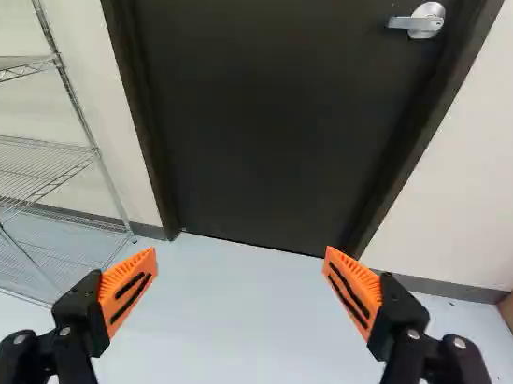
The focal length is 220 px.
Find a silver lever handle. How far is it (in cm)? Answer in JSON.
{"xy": [418, 21], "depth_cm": 53.4}
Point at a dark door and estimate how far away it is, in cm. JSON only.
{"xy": [256, 110], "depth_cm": 81.6}
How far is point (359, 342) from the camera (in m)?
0.877
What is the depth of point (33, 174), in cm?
116.5
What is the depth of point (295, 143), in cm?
85.7
